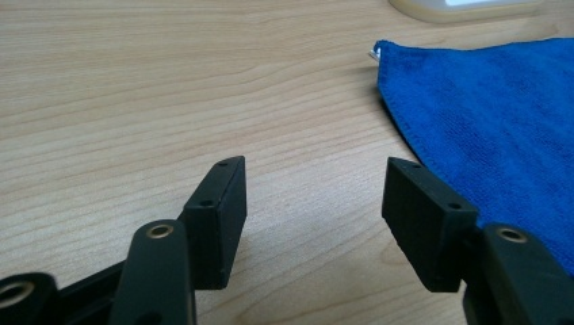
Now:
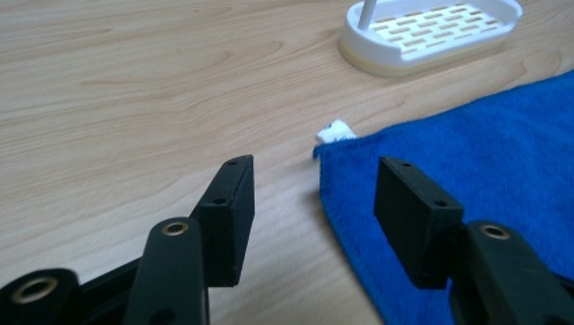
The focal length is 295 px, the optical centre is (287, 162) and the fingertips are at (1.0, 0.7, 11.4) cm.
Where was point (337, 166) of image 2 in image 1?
[391, 66]
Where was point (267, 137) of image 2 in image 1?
[328, 49]
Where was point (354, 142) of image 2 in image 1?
[405, 50]
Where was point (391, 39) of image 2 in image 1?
out of view
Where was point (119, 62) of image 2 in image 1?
out of view
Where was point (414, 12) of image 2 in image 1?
out of view
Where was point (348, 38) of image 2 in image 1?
out of view
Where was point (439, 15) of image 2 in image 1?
out of view
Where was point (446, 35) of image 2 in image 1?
out of view
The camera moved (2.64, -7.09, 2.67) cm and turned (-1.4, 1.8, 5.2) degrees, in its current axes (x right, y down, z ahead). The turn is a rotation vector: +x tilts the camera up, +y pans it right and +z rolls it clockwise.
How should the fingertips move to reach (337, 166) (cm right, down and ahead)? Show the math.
Match in image 1: (391, 66)
Lens distortion: small
Corrected for the turn = (391, 66) rotated by (1.4, -1.8, -5.2) degrees = (372, 50)
Shift in y = 50 - 166 = -116 px
Pixels from centre = 50 - 162 = -112 px
Depth = (focal length * move down - pixels from centre * move ahead) / shift = (295 * (-7.09) - (-112) * 2.67) / (-116) = (-2091.55 - (-299.04)) / (-116) = -1792.51 / (-116) = 15.5 cm
Right of the camera = (x - centre x) * depth / focal length = (337 - 287) * 15.5 / 295 = 2.6 cm
Down from the camera = (y - centre y) * depth / focal length = (166 - 162) * 15.5 / 295 = 0.2 cm
From the fingertips = (right, down, depth) - fingertips = (2.6, 0.2, 15.5) - (1.0, 0.7, 11.4) = (1.6, -0.5, 4.1) cm
Between the fingers? no
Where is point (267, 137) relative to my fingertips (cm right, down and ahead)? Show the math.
Match in image 1: (328, 49)
Lens distortion: small
Corrected for the turn = (328, 49) rotated by (1.4, -1.8, -5.2) degrees = (308, 38)
Shift in y = 38 - 137 = -99 px
Pixels from centre = 38 - 162 = -124 px
Depth = (focal length * move down - pixels from centre * move ahead) / shift = (295 * (-7.09) - (-124) * 2.67) / (-99) = (-2091.55 - (-331.08)) / (-99) = -1760.47 / (-99) = 17.8 cm
Right of the camera = (x - centre x) * depth / focal length = (267 - 287) * 17.8 / 295 = -1.2 cm
Down from the camera = (y - centre y) * depth / focal length = (137 - 162) * 17.8 / 295 = -1.5 cm
From the fingertips = (right, down, depth) - fingertips = (-1.2, -1.5, 17.8) - (1.0, 0.7, 11.4) = (-2.2, -2.2, 6.4) cm
Between the fingers? no
